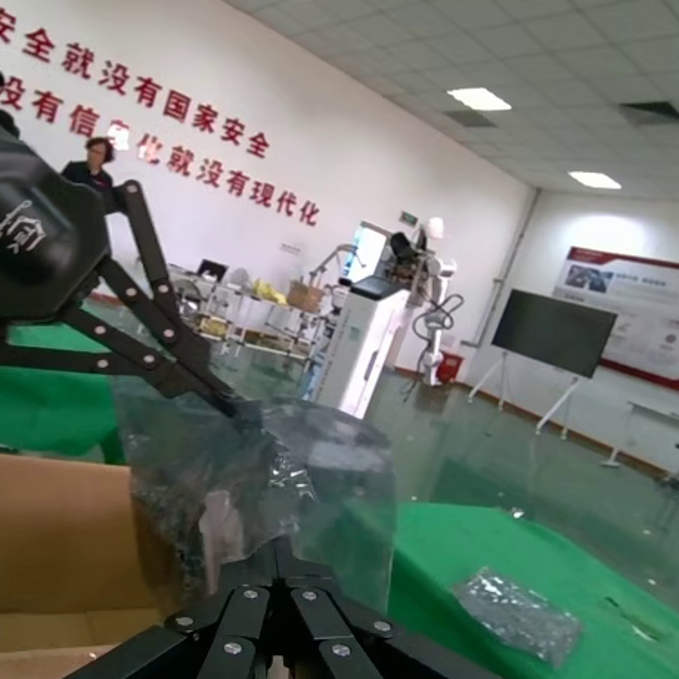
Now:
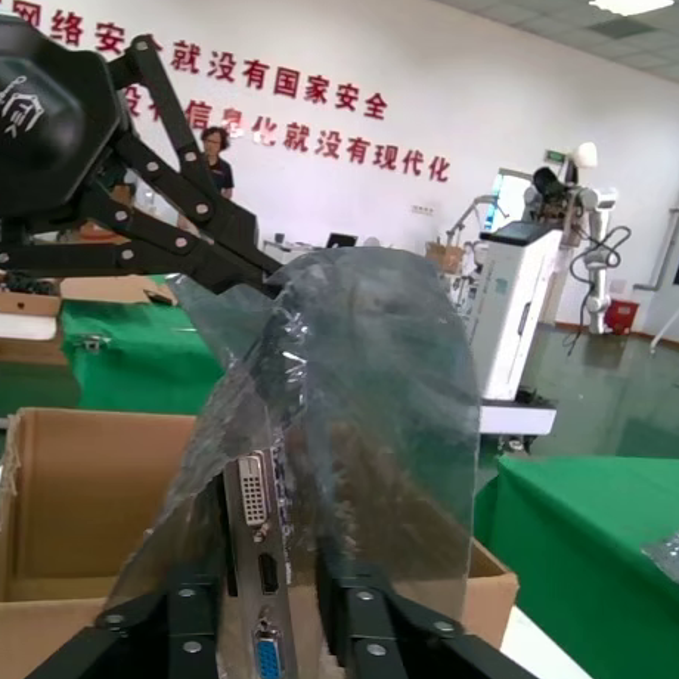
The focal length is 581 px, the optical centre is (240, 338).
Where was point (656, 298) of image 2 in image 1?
[477, 355]
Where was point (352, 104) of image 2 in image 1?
[236, 138]
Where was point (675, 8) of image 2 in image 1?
[512, 112]
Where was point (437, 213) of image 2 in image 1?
[303, 253]
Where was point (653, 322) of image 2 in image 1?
[473, 375]
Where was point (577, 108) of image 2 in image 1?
[431, 180]
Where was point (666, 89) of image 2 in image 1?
[499, 177]
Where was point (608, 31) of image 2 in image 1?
[460, 119]
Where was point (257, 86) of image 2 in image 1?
[147, 104]
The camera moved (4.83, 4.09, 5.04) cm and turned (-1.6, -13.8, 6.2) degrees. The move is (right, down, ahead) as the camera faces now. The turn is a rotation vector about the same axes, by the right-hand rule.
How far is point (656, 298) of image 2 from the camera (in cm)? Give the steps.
In image 1: (477, 355)
Lens distortion: small
Corrected for the turn = (477, 355) rotated by (1.6, 13.8, -6.2) degrees = (661, 302)
Parallax in x = 661 - 656 = 5 px, too small to triangulate
Estimated depth ≈ 647.5 cm
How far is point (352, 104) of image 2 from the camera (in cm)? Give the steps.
In image 1: (236, 138)
Lens distortion: small
Corrected for the turn = (236, 138) rotated by (1.6, 13.8, -6.2) degrees = (355, 109)
Parallax in y = 109 - 104 = 5 px, too small to triangulate
Estimated depth ≈ 570.7 cm
